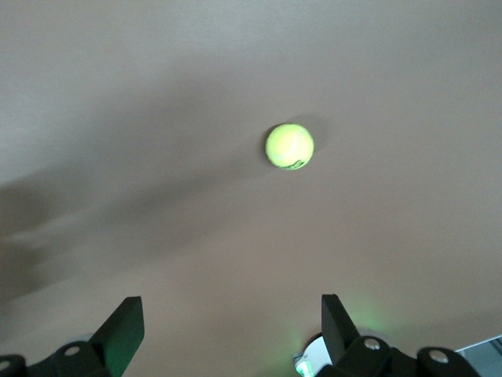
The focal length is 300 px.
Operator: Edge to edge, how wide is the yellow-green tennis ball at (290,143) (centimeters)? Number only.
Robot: 7.0
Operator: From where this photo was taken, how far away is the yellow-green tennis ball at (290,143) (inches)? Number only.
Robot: 16.8
